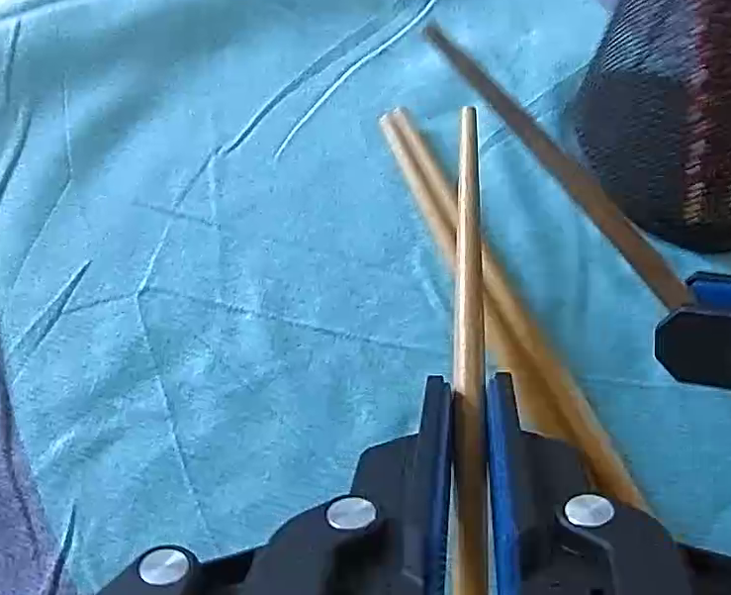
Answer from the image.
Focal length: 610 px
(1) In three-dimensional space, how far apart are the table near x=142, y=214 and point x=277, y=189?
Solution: 3.7 centimeters
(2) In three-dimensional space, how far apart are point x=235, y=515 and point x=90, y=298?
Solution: 6.2 centimeters
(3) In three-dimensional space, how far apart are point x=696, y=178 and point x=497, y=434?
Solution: 9.5 centimeters
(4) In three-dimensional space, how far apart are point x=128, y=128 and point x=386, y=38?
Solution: 9.0 centimeters
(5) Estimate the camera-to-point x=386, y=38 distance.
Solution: 19.2 centimeters
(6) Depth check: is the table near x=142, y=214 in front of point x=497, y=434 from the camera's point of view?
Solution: No
